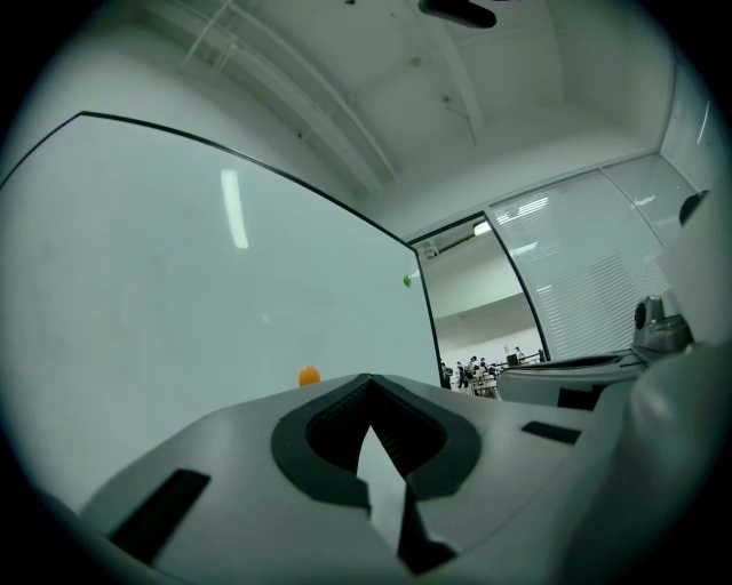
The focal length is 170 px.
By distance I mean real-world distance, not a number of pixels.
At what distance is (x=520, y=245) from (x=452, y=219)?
571 millimetres

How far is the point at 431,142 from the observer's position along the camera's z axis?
162.8 cm

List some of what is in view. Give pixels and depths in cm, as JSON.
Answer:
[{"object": "orange magnet", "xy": [308, 375], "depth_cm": 21.2}, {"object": "green magnet", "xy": [408, 279], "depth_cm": 48.0}]

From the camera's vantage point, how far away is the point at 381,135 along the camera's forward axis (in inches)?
62.69

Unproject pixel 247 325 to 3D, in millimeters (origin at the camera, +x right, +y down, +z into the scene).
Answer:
(-153, 43, 187)

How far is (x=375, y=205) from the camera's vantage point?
6.286 ft

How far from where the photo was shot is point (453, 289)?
2.699 metres

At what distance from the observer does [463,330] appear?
3146 millimetres

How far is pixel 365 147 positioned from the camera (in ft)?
5.360

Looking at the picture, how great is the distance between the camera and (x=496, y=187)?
113.2 cm

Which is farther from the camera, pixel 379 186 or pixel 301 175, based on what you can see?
pixel 379 186

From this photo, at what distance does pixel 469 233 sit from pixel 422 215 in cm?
171.8

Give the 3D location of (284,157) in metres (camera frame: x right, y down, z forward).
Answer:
(-0.757, -1.179, 1.199)

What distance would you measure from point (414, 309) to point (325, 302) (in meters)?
0.259

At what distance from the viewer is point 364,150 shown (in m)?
1.655

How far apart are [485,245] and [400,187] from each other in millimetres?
1827

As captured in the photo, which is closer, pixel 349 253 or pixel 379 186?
pixel 349 253

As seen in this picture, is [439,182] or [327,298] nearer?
[327,298]
